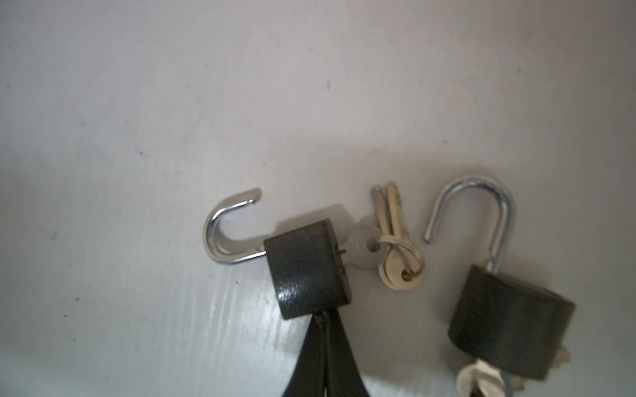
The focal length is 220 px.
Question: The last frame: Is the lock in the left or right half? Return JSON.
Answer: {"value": "right"}

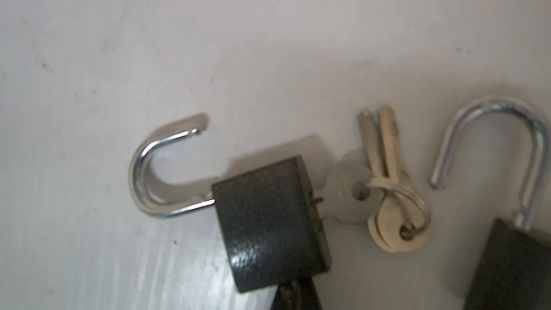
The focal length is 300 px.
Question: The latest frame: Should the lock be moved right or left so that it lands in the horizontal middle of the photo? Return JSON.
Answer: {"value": "left"}

